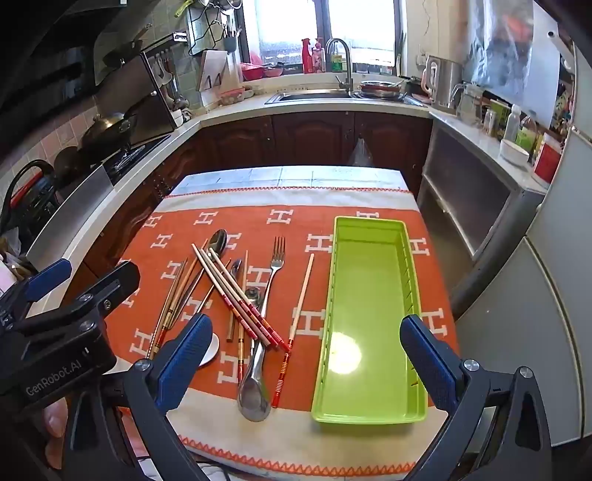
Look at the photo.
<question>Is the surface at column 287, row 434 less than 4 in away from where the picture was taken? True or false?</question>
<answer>false</answer>
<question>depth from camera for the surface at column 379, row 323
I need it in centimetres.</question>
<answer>29.0 cm</answer>
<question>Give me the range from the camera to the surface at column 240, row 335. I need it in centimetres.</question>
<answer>28.7 cm</answer>
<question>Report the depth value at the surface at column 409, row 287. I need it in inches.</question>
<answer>11.5 in</answer>
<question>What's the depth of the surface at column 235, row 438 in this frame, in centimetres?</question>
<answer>19.5 cm</answer>
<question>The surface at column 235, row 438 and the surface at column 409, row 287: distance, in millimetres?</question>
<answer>303 mm</answer>
